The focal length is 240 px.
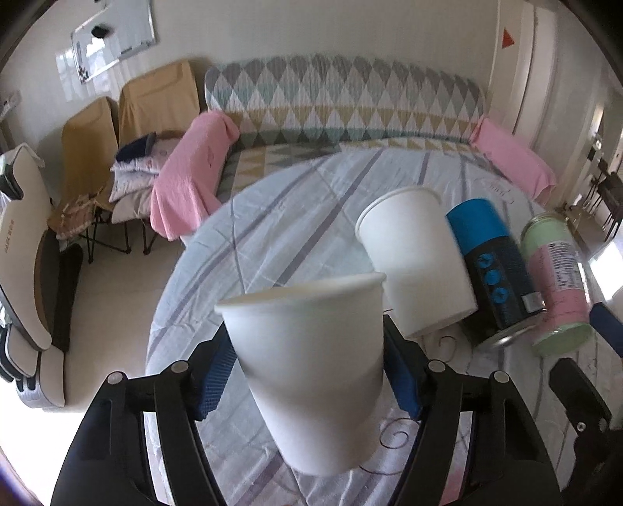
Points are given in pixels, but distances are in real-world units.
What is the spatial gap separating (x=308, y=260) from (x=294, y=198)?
0.08m

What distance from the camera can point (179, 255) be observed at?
1149mm

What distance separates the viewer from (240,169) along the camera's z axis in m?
0.93

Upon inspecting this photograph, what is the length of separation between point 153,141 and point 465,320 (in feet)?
4.30

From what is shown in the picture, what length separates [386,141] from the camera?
3.516 feet

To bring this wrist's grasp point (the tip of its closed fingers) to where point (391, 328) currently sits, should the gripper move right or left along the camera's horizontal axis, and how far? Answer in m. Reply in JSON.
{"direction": "right", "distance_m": 0.038}

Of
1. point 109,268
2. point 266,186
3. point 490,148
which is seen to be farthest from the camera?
point 109,268

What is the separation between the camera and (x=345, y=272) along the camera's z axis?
18.9cm

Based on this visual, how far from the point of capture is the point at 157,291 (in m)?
1.02

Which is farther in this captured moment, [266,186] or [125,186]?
[125,186]

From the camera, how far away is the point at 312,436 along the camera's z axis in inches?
2.99

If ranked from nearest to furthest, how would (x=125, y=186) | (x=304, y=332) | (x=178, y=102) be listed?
(x=304, y=332)
(x=125, y=186)
(x=178, y=102)

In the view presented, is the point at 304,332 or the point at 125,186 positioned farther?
the point at 125,186

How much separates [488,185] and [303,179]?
272 millimetres

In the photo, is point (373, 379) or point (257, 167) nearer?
point (373, 379)

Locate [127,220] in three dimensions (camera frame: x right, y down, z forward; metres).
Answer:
(-0.819, -0.167, 0.868)

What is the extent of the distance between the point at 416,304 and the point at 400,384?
0.204ft

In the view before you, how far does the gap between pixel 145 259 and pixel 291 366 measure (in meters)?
1.40

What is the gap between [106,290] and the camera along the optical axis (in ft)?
3.34

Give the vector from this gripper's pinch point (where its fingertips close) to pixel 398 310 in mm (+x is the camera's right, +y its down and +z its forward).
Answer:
(58, -1, 9)

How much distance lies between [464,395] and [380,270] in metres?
0.10

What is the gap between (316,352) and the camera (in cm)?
7.0

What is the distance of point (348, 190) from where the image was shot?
25.3 centimetres

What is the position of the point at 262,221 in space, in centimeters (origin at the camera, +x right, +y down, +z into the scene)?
(-4.2, -3.4, 22.7)

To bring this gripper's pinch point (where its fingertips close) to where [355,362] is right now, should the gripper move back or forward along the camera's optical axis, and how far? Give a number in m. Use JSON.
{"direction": "back", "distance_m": 0.056}

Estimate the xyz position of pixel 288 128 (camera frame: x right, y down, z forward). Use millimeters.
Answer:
(-82, -613, 1033)

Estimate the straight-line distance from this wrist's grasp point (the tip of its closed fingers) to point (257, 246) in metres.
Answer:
0.10
